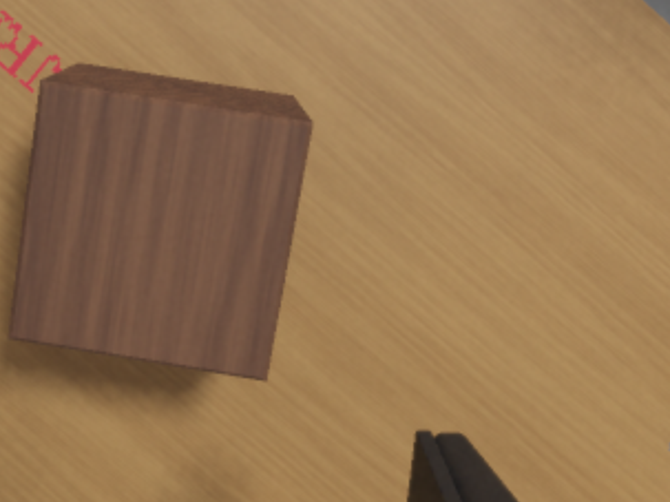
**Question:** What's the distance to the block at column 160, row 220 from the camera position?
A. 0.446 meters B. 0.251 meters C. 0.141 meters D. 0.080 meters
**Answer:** C

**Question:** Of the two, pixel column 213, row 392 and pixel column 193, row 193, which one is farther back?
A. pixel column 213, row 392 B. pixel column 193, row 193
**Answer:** A

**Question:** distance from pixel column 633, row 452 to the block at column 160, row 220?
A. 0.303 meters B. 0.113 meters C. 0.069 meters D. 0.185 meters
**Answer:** B

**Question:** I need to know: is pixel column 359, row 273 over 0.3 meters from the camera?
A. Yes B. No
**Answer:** B

